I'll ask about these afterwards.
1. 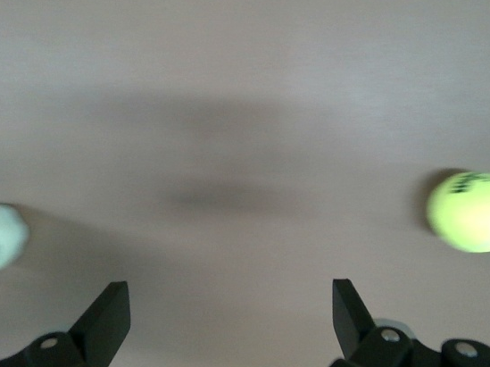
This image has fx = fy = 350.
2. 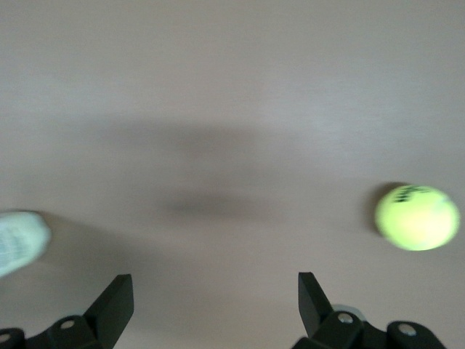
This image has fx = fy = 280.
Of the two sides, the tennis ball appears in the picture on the right.
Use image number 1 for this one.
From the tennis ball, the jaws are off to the left as seen in the photo.
